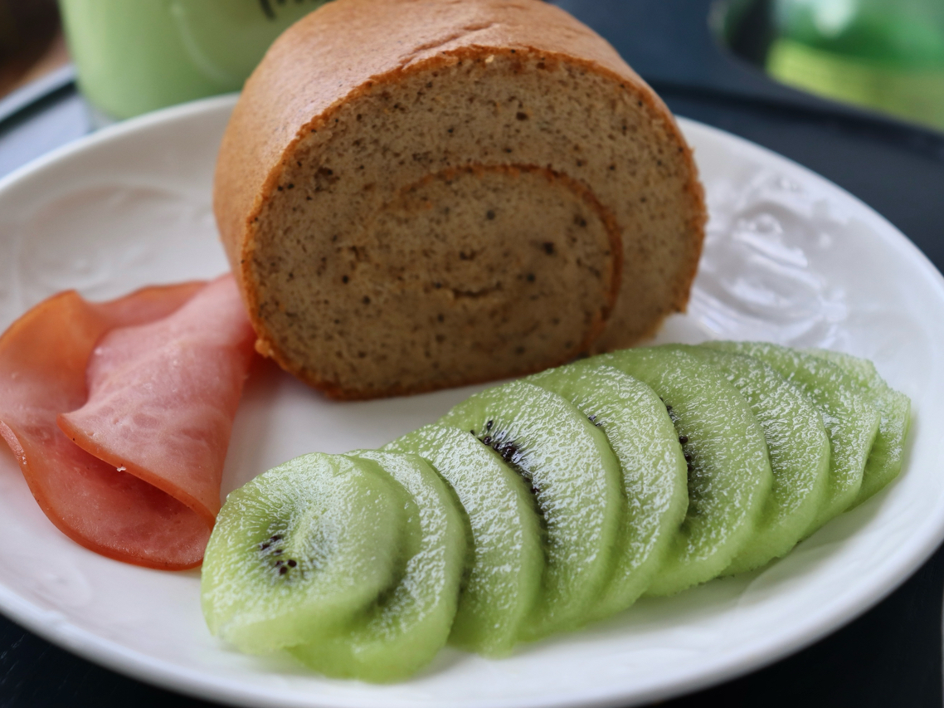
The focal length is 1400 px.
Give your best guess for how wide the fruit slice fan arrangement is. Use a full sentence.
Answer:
The fruit slice fan arrangement is roughly 4.2 cm across.
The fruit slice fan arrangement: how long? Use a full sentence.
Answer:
The physical length of the fruit slice fan arrangement comes to roughly 12.5 cm.
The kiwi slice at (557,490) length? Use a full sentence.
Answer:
The estimate for the length of the kiwi slice at (557,490) is 4.2 cm.
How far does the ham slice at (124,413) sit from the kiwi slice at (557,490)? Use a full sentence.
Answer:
distance from the kiwi slice at (557,490) to the ham slice at (124,413) is roughly 9.1 cm
